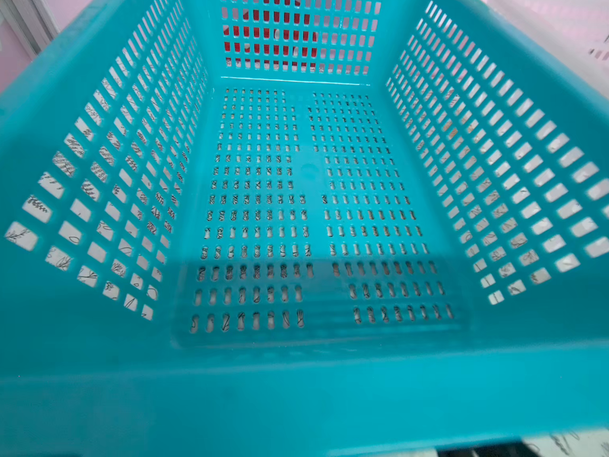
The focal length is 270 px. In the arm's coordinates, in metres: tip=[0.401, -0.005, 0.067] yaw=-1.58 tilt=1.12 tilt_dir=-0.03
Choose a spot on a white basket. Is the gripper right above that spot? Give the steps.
White basket: pixel (592, 33)
Spot straight below the gripper: (289, 408)
Gap right in the image ≈ 0.313 m
Gap up in the image ≈ 0.303 m
Image right, in the arm's axes = (cos(yaw), sin(yaw)) = (cos(-1.58), sin(-1.58)) = (-0.009, -1.000)
Image up, in the arm's axes = (-sin(yaw), cos(yaw)) = (1.000, -0.009)
Move = gap right × image right + gap up × image up = 0.313 × (-0.009, -1.000) + 0.303 × (1.000, -0.009) = (0.300, -0.316) m
Target = tip + move = (0.401, -0.005) + (0.300, -0.316) = (0.701, -0.321) m
Length of the move = √(0.300² + (-0.316)²) = 0.436 m
Lined up (within 0.02 m)? 0.436 ≥ 0.02, so no
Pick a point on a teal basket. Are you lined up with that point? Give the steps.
Teal basket: pixel (299, 223)
Spot straight below the gripper: (289, 408)
Gap right in the image ≈ 0.006 m
Gap up in the image ≈ 0.114 m
Image right, in the arm's axes = (cos(yaw), sin(yaw)) = (cos(-1.58), sin(-1.58)) = (-0.009, -1.000)
Image up, in the arm's axes = (-sin(yaw), cos(yaw)) = (1.000, -0.009)
Move = gap right × image right + gap up × image up = 0.006 × (-0.009, -1.000) + 0.114 × (1.000, -0.009) = (0.114, -0.007) m
Target = tip + move = (0.401, -0.005) + (0.114, -0.007) = (0.515, -0.012) m
Length of the move = √(0.114² + (-0.007)²) = 0.114 m
Lined up (within 0.02 m)? 0.114 ≥ 0.02, so no
